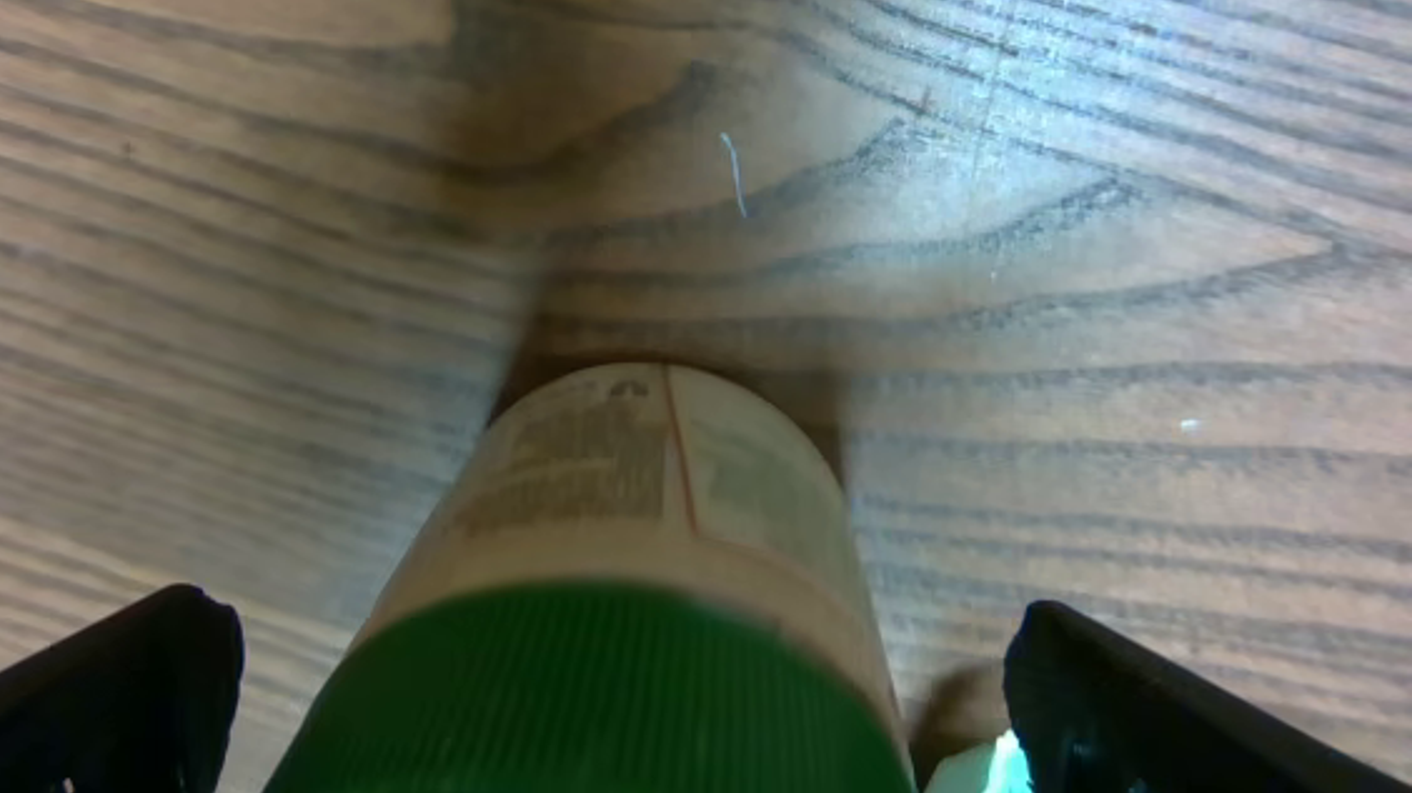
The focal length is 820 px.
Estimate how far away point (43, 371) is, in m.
0.15
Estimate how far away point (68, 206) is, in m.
0.14
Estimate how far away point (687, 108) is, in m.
0.12
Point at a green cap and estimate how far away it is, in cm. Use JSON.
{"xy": [557, 686], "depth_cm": 6.4}
